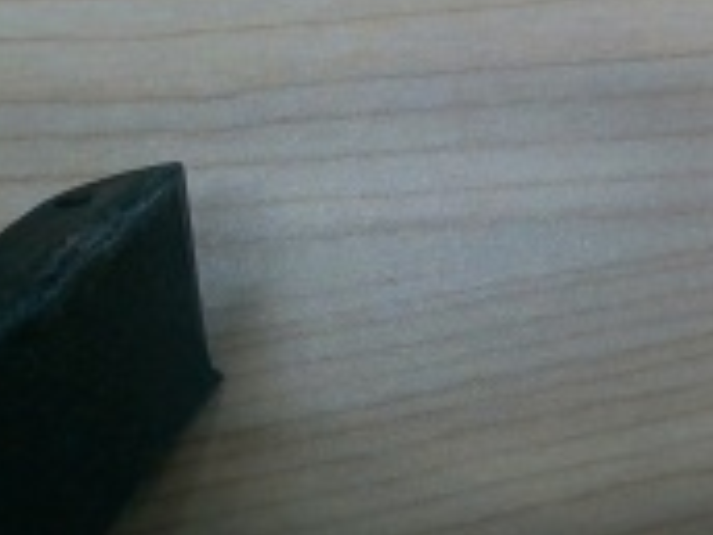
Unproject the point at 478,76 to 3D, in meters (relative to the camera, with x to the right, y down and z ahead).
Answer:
(0.015, -0.024, 0.110)

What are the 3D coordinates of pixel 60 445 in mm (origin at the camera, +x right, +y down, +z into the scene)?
(-21, 13, 73)

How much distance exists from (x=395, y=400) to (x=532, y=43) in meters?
0.047

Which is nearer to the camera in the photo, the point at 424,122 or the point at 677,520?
the point at 677,520

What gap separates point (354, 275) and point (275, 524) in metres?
0.027

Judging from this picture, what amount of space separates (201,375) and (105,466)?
0.070ft

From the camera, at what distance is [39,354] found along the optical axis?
0.070 meters

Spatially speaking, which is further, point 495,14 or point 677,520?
point 495,14

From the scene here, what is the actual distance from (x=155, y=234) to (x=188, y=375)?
0.63 inches

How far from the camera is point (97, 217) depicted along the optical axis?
0.079 meters

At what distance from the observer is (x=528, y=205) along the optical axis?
0.337 feet

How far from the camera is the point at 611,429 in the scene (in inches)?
3.66

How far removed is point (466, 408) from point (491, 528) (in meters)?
0.012

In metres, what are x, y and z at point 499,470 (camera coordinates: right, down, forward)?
(0.015, 0.021, 0.094)

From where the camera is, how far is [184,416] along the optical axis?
97 millimetres

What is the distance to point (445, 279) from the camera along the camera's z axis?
102 mm

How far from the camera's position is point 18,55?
0.403 ft

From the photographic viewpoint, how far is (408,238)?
105 mm

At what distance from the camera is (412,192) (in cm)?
10.6
